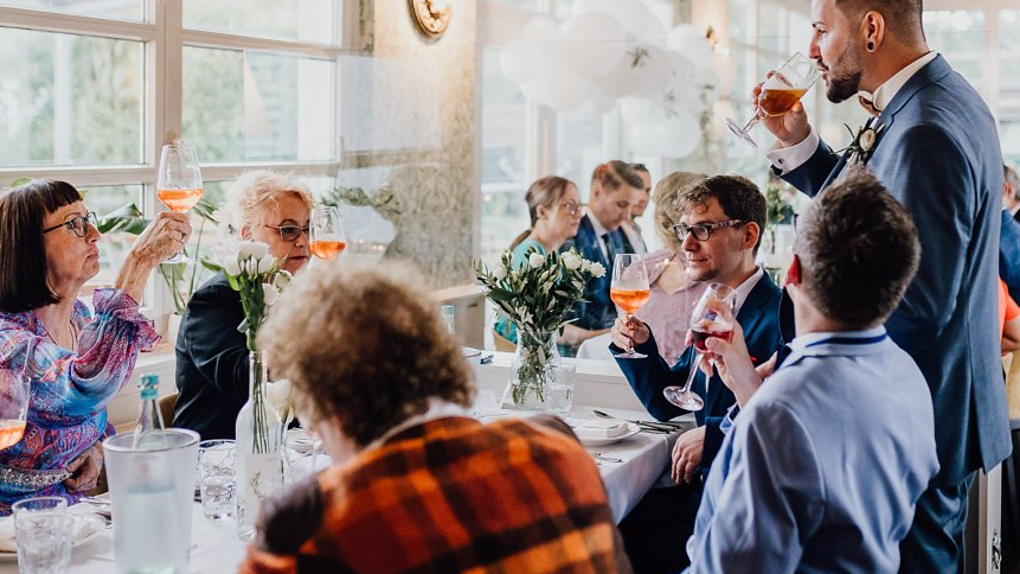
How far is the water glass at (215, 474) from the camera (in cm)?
202.9
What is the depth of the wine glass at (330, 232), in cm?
265.6
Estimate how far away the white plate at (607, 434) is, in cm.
257.2
